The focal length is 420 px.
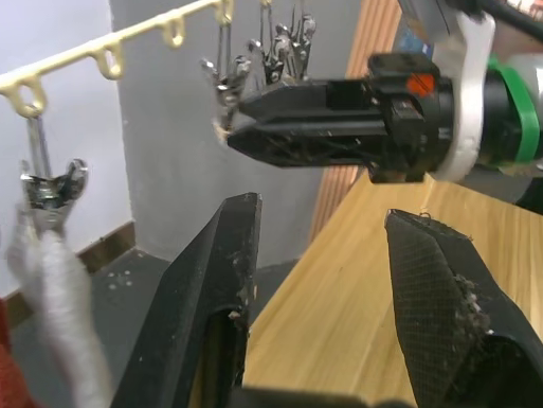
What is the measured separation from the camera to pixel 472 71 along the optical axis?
0.169 m

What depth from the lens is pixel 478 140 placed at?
0.179 metres

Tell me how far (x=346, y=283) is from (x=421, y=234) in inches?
13.30

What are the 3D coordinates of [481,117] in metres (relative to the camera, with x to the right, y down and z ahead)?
(0.092, -0.038, 0.175)

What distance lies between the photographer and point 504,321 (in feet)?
0.204

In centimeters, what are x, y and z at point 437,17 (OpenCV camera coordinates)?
(6.6, -7.4, 15.8)

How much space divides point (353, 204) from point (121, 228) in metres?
0.844

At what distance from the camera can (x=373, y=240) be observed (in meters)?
0.468

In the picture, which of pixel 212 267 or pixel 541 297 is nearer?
pixel 212 267

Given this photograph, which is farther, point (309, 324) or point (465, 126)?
point (309, 324)

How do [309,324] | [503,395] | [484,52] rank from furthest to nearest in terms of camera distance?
[309,324]
[484,52]
[503,395]

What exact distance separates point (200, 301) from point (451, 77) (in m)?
0.160

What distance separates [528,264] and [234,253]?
0.475m

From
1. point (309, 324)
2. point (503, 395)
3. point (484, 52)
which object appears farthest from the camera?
point (309, 324)

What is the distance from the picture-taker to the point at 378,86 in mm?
178

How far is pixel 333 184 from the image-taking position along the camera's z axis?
1.879ft

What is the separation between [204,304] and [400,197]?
50.6 centimetres

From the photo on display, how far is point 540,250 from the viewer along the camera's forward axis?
46.2cm

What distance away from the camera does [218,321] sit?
2.51 inches

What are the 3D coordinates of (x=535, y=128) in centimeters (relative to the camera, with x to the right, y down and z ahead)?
(11.7, -3.3, 17.6)

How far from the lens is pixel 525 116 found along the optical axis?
17.6cm

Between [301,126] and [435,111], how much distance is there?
59 mm

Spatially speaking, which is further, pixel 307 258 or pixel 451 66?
pixel 307 258
